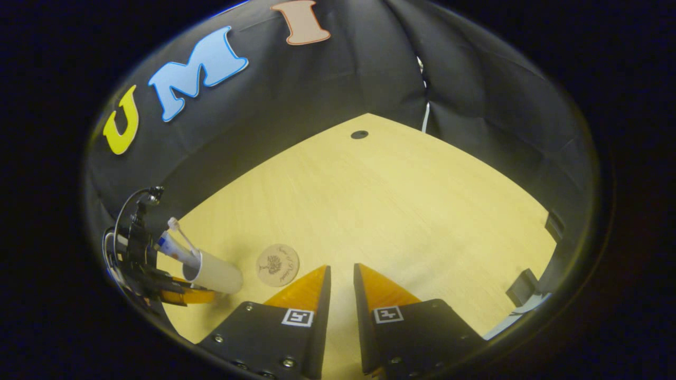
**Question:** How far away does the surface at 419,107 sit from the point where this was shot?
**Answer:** The z-distance from the camera to the surface at 419,107 is 21.5in.

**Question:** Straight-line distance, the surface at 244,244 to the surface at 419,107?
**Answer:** The distance of the surface at 244,244 from the surface at 419,107 is about 32.2in.

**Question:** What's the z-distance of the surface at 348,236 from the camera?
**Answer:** From the lens, the surface at 348,236 is about 11.3in away.

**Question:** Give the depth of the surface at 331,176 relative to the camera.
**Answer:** The surface at 331,176 sits 15.9in from the camera.

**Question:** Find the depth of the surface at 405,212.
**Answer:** The surface at 405,212 sits 11.0in from the camera.

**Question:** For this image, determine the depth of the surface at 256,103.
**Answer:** The distance between the camera and the surface at 256,103 comes out to 16.1in.

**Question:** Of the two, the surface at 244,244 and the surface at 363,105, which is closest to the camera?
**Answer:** Between the surface at 244,244 and the surface at 363,105, the one that comes first in depth is the surface at 244,244.

